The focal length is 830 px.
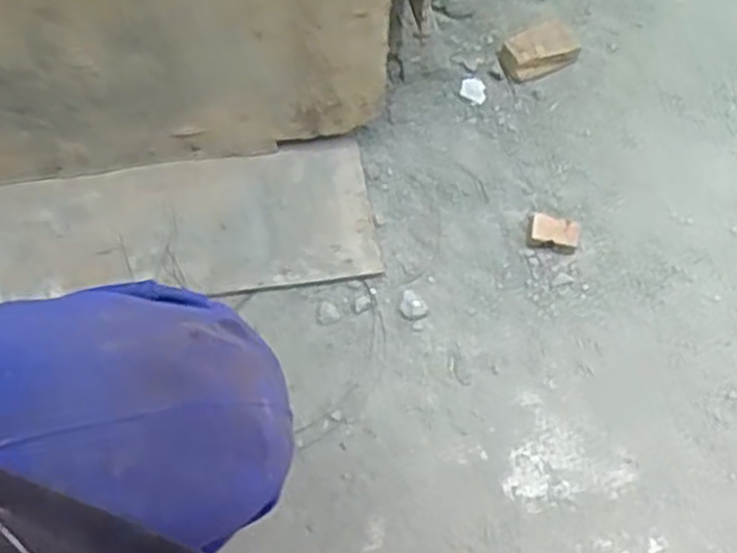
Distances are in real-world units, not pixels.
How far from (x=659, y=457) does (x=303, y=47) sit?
51.2cm

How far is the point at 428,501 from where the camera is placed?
747 mm

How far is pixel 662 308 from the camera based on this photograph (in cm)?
84.4

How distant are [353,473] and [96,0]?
18.41 inches

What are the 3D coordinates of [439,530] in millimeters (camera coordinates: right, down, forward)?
(64, 229, 734)

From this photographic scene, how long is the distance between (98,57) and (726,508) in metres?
0.708

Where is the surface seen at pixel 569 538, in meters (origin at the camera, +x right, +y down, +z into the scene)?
(0.181, 0.237, 0.730)

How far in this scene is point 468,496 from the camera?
0.749 metres

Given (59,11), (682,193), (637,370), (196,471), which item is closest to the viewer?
(196,471)

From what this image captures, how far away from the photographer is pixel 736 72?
39.76 inches

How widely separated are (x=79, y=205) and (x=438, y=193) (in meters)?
0.375

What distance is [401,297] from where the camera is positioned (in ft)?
2.750

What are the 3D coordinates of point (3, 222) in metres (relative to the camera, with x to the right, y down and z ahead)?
(-0.363, -0.053, 0.849)

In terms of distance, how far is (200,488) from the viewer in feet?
1.218

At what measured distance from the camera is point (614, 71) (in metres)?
1.010

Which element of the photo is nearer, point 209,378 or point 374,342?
point 209,378

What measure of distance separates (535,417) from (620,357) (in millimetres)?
110

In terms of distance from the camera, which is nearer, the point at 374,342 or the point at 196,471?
the point at 196,471

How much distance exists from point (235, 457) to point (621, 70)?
2.658 ft

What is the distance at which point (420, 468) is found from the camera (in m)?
0.762

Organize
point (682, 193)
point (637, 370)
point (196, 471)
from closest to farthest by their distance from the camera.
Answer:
1. point (196, 471)
2. point (637, 370)
3. point (682, 193)

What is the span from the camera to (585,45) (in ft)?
3.347
